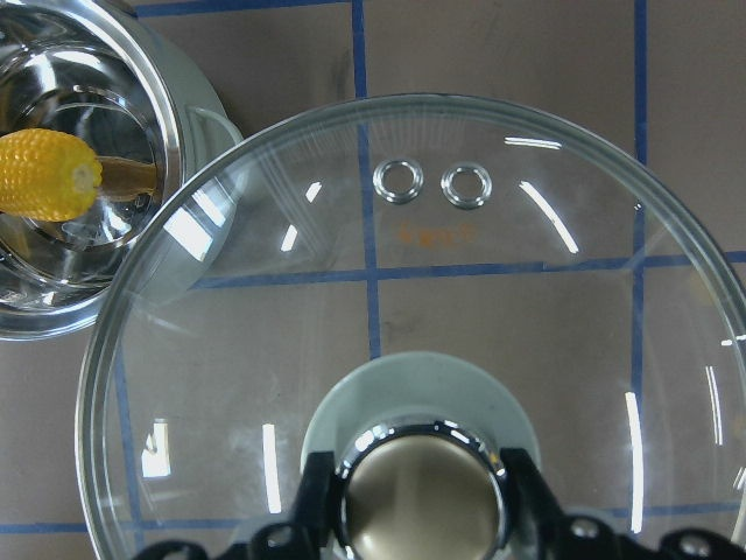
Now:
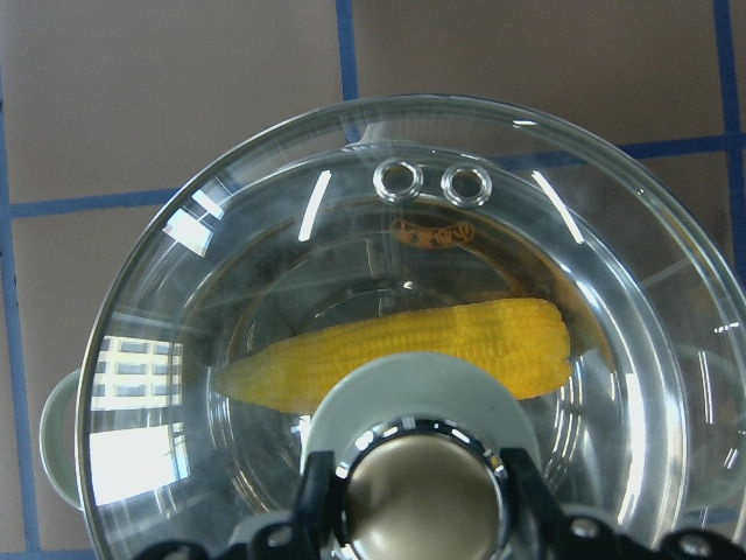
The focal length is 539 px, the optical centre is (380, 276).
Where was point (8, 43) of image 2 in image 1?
out of view
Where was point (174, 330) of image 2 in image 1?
out of view
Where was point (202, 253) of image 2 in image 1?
out of view
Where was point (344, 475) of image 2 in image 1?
moved
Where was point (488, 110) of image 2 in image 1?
out of view
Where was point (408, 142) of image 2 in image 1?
out of view
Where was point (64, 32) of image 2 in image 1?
out of view
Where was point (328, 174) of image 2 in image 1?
out of view
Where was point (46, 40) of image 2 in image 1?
out of view
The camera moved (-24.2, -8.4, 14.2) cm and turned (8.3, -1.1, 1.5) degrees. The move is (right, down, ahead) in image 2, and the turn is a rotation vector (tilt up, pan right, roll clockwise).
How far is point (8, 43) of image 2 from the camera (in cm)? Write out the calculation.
Same point in image 1: out of view, so can't triangulate
Depth by eye: about 36.8 cm
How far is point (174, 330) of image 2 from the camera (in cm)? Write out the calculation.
Same point in image 1: out of view, so can't triangulate
Depth by eye: about 21.7 cm
